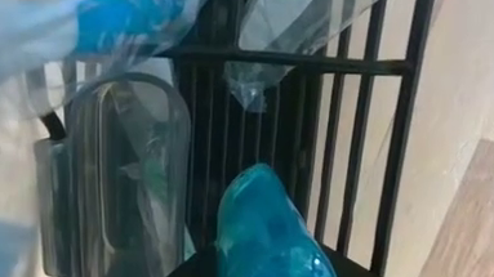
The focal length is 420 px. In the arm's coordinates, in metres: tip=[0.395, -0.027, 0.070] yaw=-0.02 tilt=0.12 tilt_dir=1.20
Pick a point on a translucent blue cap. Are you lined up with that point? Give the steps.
Translucent blue cap: pixel (272, 251)
Going straight down, the gripper lands at: (265, 260)
Offset right in the picture ~ -0.001 m
Offset up in the picture ~ 0.013 m
Picture right, in the arm's axes = (cos(yaw), sin(yaw)) = (cos(-0.02), sin(-0.02)) = (1.000, -0.020)
Picture up, in the arm's axes = (-sin(yaw), cos(yaw)) = (0.020, 1.000)
Move = offset right * picture right + offset up * picture up = -0.001 * (1.000, -0.020) + 0.013 * (0.020, 1.000) = (-0.001, 0.013) m
Target = tip + move = (0.395, -0.027) + (-0.001, 0.013) = (0.394, -0.014) m
Distance to move = sqrt((-0.001)**2 + 0.013**2) = 0.013 m
Lined up (within 0.02 m)? 0.013 < 0.02, so yes
